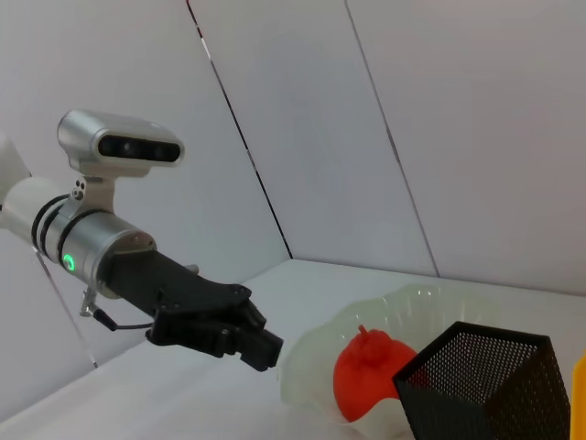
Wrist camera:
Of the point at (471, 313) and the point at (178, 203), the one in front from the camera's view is the point at (471, 313).
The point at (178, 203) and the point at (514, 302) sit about 60.6 cm from each other.
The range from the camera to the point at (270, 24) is 82.7 cm.
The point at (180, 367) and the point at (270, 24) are 51.7 cm apart.
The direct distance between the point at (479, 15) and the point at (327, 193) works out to 40.5 cm.
